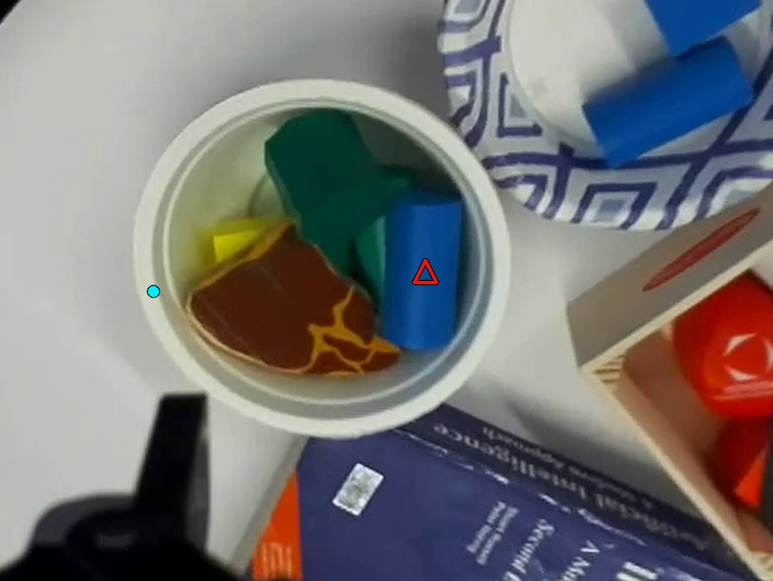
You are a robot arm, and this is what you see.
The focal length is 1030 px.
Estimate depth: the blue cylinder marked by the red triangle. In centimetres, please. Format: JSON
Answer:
{"answer_cm": 43.6}
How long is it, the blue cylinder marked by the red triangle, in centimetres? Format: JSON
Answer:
{"answer_cm": 7.0}
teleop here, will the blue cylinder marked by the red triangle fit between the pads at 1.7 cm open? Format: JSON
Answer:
{"answer": false}
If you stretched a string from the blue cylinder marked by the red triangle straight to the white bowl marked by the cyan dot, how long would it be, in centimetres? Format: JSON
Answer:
{"answer_cm": 11.6}
